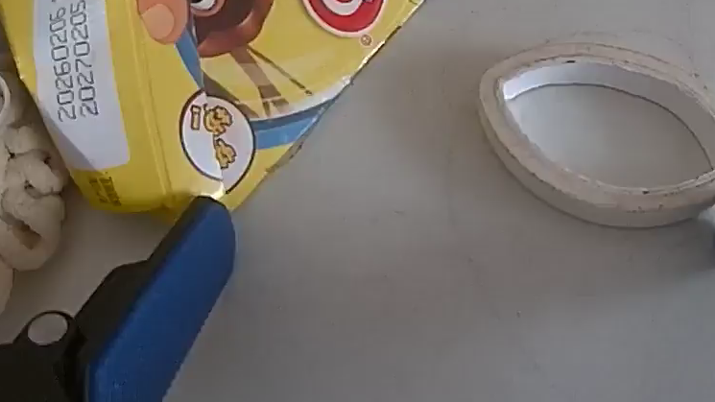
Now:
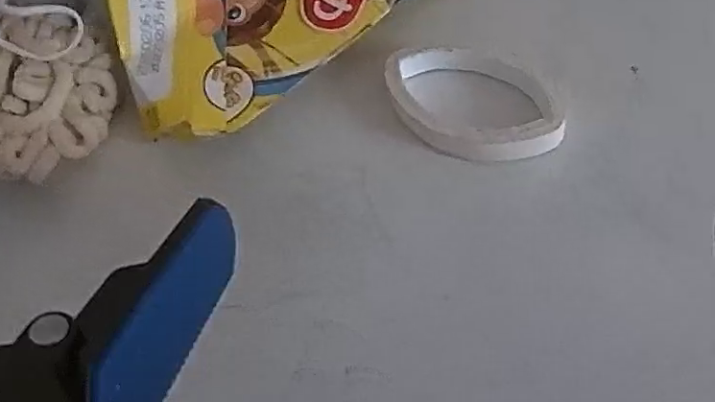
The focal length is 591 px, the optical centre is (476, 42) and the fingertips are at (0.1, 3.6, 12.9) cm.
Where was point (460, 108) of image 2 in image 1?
[591, 151]
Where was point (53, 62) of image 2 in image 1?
out of view
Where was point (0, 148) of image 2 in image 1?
out of view
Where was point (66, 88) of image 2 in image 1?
out of view
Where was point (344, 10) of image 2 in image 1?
out of view
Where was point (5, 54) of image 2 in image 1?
out of view
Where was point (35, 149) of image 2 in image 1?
out of view
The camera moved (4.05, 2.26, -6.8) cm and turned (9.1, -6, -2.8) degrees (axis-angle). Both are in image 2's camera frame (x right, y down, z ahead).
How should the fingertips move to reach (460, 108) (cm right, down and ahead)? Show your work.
Same point in image 1: (591, 151)
Lens distortion: small
With the camera's turn undone = (591, 151) rotated by (-9.1, 6, 2.8) degrees = (655, 264)
Parallax in x = 655 - 460 = 195 px
Pixels from centre = 655 - 476 = 179 px
Depth = (focal length × move right - pixels from centre × move ahead) / parallax = (591 × 4.05 - 179 × (-6.8)) / 195 = (2393.55 - (-1217.2)) / 195 = 3610.75 / 195 = 18.5 cm
Right of the camera = (x - centre x) × depth / focal length = (460 - 476) × 18.5 / 591 = -0.5 cm
Down from the camera = (y - centre y) × depth / focal length = (108 - 42) × 18.5 / 591 = 2.1 cm
Offset = (right, down, depth) - fingertips = (-0.5, 2.1, 18.5) - (0.1, 3.6, 12.9) = (-0.6, -1.5, 5.6) cm
Would the fingertips close on that exact spot? no
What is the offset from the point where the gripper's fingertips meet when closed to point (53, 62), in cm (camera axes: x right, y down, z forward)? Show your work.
Same point in image 1: out of view, so can't triangulate
Estimated depth ≈ 16.5 cm
Right of the camera ≈ -14.6 cm
Down from the camera ≈ 0.7 cm
Offset = (right, down, depth) - fingertips = (-14.6, 0.7, 16.5) - (0.1, 3.6, 12.9) = (-14.7, -2.9, 3.6) cm
Would the fingertips close on that exact spot? no
